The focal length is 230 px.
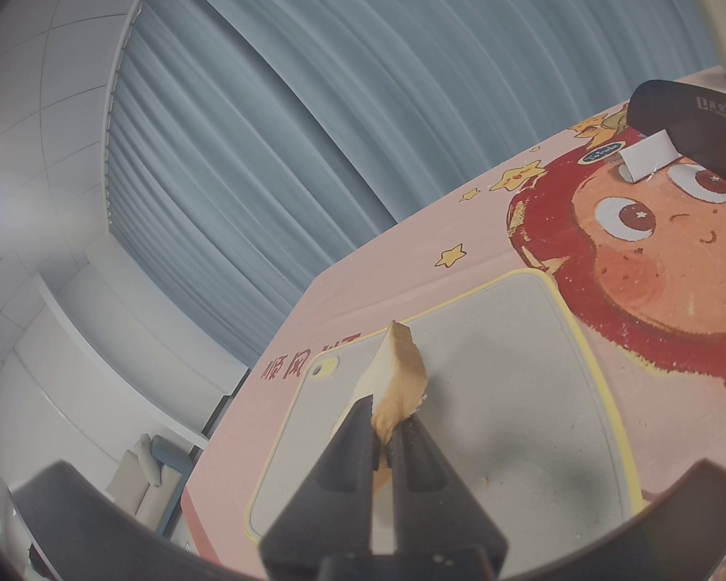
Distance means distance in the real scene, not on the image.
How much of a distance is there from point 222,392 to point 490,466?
3.741 m

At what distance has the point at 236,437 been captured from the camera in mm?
266

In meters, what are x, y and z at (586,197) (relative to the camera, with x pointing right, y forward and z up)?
(0.189, 0.136, 0.078)

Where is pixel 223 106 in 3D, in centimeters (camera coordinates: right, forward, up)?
(-68.2, 82.6, 85.5)

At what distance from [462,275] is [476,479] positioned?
0.157 metres

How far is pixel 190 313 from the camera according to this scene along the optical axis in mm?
2588

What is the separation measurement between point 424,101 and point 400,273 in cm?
74.5

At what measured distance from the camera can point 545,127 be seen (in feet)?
1.763

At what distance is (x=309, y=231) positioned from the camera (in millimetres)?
1183

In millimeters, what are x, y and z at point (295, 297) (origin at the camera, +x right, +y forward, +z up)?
(-475, 1610, -53)

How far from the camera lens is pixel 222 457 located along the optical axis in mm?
252

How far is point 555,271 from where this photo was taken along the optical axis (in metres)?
0.122

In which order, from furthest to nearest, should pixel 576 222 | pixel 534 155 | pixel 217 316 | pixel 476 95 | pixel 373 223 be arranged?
pixel 217 316 → pixel 373 223 → pixel 476 95 → pixel 534 155 → pixel 576 222

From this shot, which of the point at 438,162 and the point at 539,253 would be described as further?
the point at 438,162

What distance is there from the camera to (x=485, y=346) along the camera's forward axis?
12.5 cm

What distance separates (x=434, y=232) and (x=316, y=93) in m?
0.819

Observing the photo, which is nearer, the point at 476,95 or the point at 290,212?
the point at 476,95

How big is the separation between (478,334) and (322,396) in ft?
0.485

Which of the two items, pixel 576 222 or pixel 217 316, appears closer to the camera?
pixel 576 222

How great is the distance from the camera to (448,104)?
2.003 feet

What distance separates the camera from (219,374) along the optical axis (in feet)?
9.500

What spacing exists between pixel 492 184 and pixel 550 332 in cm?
27.8

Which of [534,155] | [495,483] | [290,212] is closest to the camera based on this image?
[495,483]
